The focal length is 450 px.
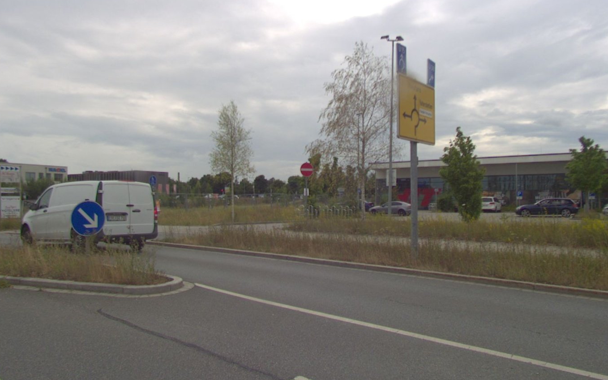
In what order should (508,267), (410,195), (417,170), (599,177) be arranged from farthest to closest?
(417,170) > (410,195) > (599,177) > (508,267)

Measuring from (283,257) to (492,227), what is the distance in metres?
7.33

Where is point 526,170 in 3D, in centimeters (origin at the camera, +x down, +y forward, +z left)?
(-242, 5718, -2786)

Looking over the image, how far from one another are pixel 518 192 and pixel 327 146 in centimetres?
3957

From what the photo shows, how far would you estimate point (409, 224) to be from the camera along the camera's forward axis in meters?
17.1

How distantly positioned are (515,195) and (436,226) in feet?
159

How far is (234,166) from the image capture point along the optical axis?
25.1 m

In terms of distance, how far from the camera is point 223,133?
83.2 feet

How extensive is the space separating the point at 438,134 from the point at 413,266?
129 inches

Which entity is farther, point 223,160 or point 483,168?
point 223,160

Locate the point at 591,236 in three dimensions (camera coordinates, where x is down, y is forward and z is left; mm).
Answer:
(1194, 11988, -7518)

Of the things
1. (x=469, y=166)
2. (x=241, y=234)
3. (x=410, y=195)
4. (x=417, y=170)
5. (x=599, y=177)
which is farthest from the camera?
(x=417, y=170)

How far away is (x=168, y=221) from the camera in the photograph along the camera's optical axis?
1176 cm

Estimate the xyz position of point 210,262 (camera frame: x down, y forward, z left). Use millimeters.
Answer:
(1610, 10065, 2123)

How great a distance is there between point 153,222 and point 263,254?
118 inches

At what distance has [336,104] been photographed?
63.3 ft

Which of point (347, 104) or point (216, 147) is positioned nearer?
point (347, 104)

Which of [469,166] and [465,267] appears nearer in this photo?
[465,267]

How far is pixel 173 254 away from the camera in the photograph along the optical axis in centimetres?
1168

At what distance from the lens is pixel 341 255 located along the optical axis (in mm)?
10775

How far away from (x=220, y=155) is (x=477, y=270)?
1837 centimetres

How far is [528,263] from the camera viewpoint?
8337 millimetres

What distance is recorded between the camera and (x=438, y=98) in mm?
10569
